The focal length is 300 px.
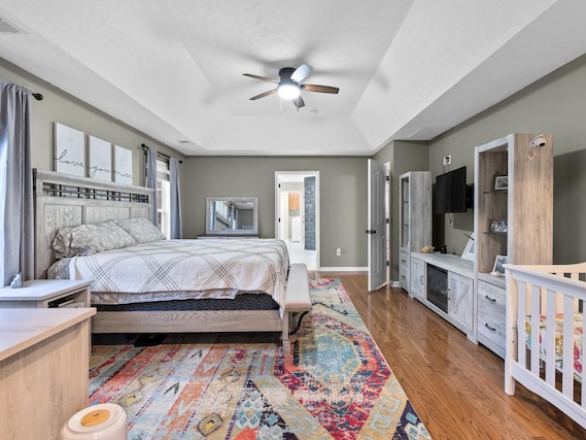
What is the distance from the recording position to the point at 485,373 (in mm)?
2100

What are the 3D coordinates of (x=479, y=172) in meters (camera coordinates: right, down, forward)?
(1.67, -0.42, 2.57)

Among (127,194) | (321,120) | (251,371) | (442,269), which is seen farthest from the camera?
(321,120)

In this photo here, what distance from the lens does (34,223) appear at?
8.49 feet

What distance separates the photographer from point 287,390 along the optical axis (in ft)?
6.36

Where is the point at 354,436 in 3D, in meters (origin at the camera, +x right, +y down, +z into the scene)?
(0.33, 1.13, 1.53)

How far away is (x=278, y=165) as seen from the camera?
19.8ft

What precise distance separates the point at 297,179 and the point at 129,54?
264 inches

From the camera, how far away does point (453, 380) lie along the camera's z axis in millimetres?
2016

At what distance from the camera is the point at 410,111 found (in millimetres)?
3422

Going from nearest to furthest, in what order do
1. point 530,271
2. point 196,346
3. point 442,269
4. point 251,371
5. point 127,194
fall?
1. point 530,271
2. point 251,371
3. point 196,346
4. point 442,269
5. point 127,194

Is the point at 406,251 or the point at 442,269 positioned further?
the point at 406,251

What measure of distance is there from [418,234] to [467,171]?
104 centimetres

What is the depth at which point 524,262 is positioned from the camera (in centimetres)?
211

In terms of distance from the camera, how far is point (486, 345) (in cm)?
243

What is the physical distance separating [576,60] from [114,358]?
4.18 m

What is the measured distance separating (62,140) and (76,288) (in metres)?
1.57

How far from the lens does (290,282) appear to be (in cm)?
289

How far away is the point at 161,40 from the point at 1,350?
2.84m

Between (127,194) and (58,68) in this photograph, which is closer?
(58,68)

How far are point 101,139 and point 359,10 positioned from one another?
3072 millimetres

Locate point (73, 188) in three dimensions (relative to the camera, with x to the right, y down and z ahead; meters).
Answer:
(-2.19, -0.32, 3.08)

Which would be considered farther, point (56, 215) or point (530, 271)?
point (56, 215)
